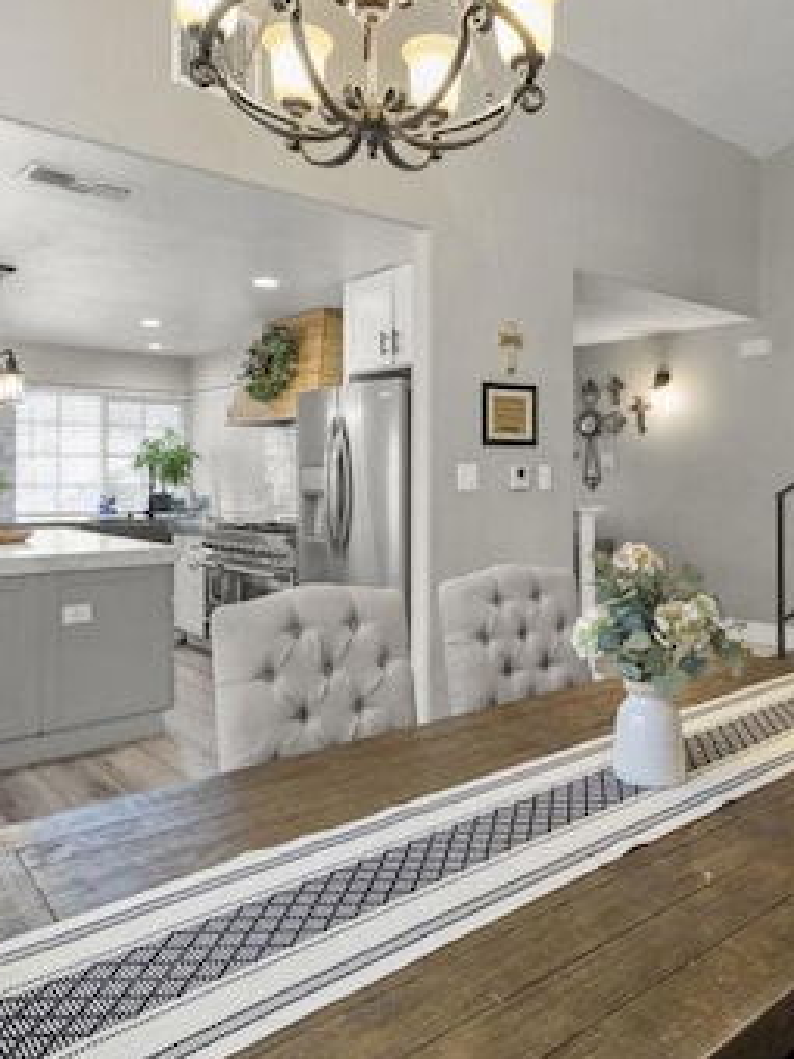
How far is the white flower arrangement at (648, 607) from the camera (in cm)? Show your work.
Opposite edges: (572, 641), (741, 641)
Real size ≈ 30.5 cm
Size in pixels = 741 - 572 = 169 px
Focal length ≈ 830 px
Distance = focal length * real size / size in pixels = 830 * 30.5 / 169 = 149.8 cm
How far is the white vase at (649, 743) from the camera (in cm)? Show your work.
Opposite edges: (649, 684), (649, 789)
Real size ≈ 19.1 cm
Size in pixels = 789 - 684 = 105 px
Distance = focal length * real size / size in pixels = 830 * 19.1 / 105 = 151.0 cm
